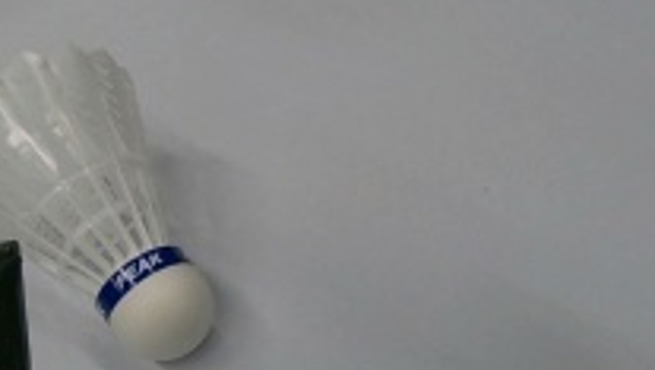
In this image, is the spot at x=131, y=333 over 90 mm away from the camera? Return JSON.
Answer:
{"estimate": true}
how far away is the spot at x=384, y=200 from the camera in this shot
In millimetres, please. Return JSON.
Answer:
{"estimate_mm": 202}
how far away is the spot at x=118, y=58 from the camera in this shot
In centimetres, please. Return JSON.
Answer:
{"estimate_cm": 26.6}
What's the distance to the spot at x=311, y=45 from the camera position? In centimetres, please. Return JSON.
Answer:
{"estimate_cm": 26.0}
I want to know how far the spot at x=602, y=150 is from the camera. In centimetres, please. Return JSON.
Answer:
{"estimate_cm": 20.8}
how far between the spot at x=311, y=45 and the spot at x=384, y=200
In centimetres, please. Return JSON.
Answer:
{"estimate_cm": 8.4}
